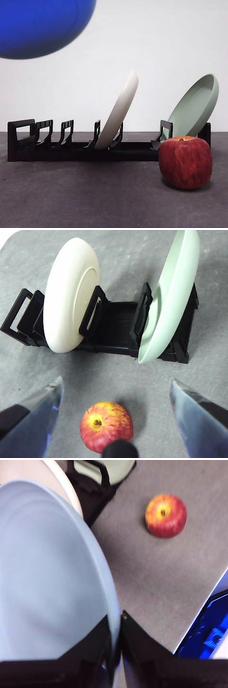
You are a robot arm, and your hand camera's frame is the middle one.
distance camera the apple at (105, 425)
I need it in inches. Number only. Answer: 11.3
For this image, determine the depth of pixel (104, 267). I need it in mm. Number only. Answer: 552
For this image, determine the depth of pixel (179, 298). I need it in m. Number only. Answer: 0.221
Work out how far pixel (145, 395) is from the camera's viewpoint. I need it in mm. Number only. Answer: 350
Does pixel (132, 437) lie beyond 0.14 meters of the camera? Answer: yes
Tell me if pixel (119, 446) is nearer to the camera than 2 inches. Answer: no
